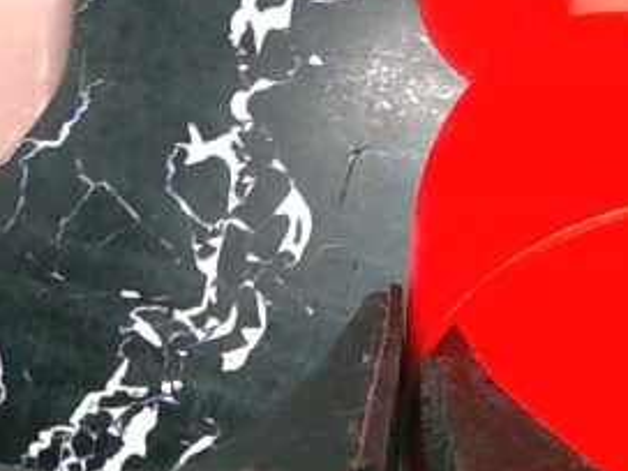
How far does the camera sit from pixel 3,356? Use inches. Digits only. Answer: 13.6
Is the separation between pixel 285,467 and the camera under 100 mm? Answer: Yes.
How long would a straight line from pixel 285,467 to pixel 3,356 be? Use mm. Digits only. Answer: 285
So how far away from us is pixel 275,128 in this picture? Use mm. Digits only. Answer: 298
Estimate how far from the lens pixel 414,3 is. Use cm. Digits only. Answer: 27.7
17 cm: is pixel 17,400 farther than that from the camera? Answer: Yes.
